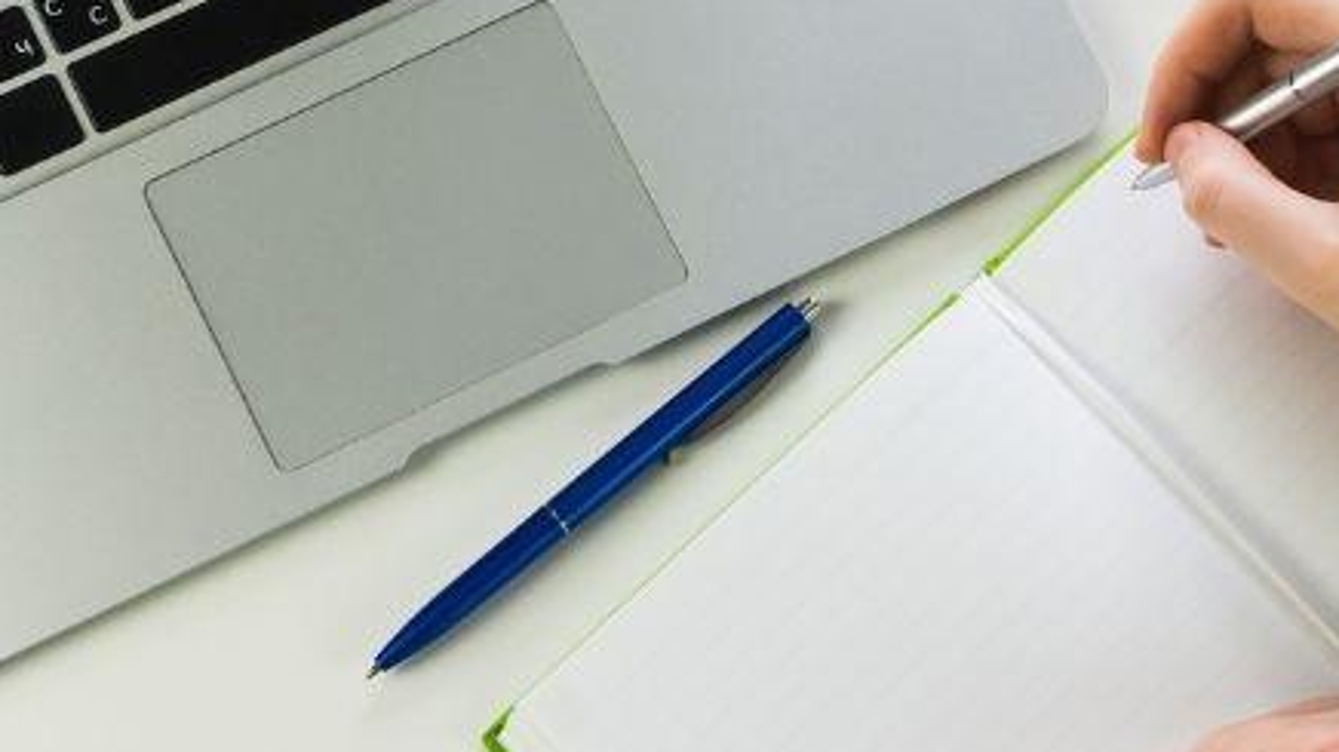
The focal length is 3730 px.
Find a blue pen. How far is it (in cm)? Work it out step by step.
Location: (609, 480)
Edges: (373, 673), (815, 305)
Apparent span = sqrt((815 - 373)^2 + (673 - 305)^2) = 575 px
Actual span: about 13.5 cm
Depth = focal length * actual span / apparent span = 3730 * 13.5 / 575 = 87.6 cm
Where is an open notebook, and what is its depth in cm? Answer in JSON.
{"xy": [1208, 593], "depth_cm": 86.4}
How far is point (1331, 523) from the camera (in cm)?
87.3
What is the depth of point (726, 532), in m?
0.863
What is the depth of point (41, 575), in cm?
85.7
